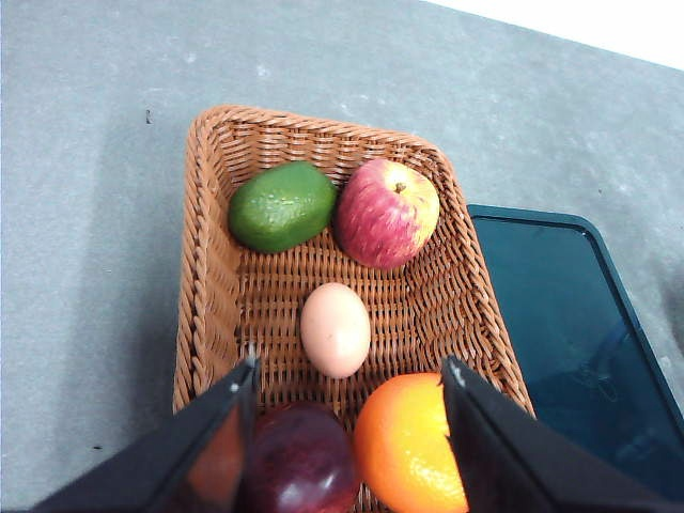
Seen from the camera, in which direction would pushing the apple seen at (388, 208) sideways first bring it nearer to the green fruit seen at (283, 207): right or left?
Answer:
left
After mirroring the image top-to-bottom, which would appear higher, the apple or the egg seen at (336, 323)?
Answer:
the egg
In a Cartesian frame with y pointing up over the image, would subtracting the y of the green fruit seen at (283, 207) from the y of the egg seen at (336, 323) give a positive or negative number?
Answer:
negative
